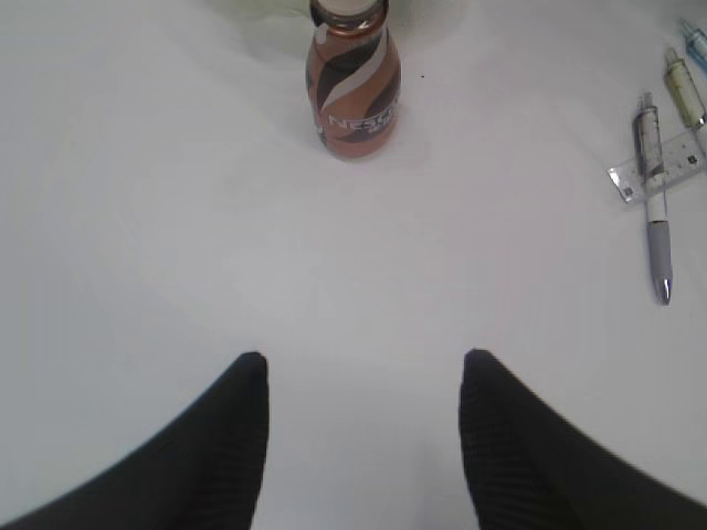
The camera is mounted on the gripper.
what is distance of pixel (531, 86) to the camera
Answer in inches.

Close to 15.8in.

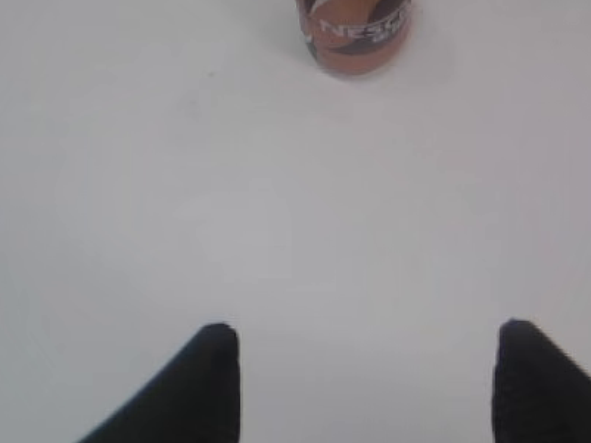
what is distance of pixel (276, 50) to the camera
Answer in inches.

Close to 15.7in.

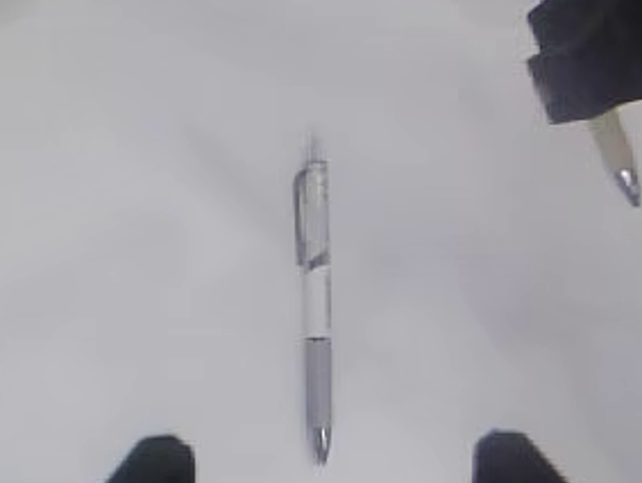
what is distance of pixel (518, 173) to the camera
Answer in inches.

Close to 21.8in.

